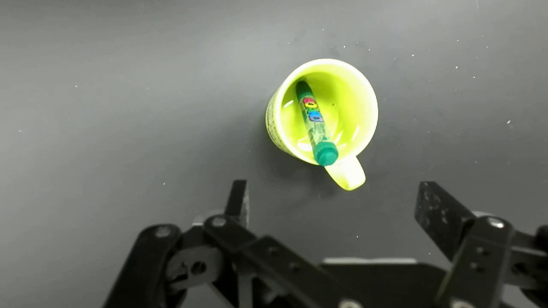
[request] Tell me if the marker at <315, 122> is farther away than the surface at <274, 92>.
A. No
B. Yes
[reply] A
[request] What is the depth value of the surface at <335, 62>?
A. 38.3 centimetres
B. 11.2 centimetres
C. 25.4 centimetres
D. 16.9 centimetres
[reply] C
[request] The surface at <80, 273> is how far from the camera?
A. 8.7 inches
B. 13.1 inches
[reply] B
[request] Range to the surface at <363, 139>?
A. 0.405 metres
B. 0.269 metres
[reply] B
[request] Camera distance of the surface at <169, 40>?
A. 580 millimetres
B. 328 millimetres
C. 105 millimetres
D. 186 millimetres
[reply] B
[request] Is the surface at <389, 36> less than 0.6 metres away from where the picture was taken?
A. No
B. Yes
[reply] B
